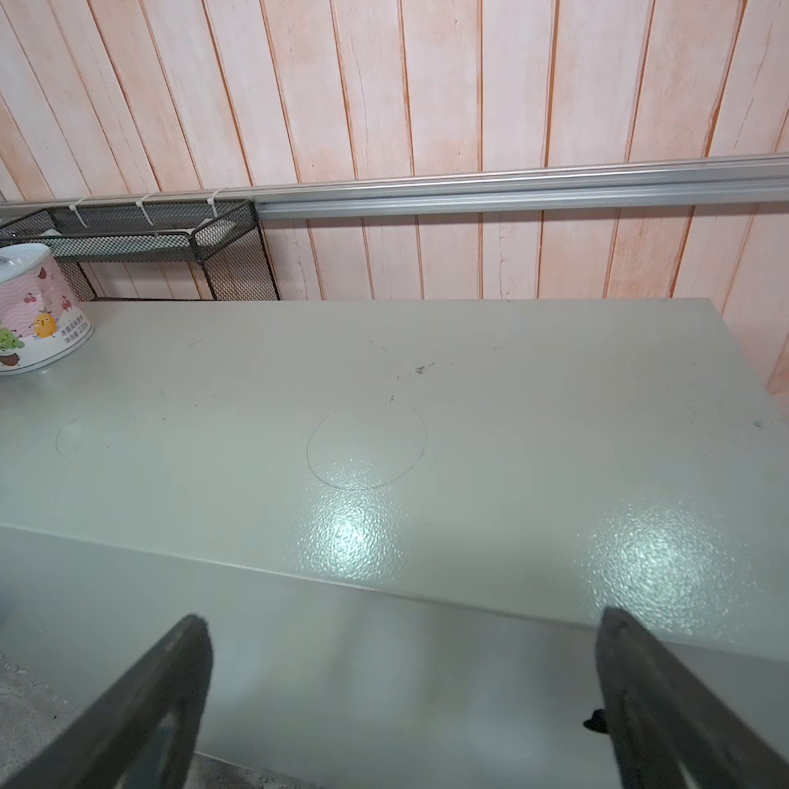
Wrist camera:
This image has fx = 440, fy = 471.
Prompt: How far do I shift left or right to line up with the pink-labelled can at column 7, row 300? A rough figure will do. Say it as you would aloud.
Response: left: two hundred fifty-four millimetres

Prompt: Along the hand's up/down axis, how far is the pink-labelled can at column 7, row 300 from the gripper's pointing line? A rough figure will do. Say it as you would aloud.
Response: up: three millimetres

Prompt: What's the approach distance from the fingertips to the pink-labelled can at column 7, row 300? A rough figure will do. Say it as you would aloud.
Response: two hundred twenty-seven millimetres

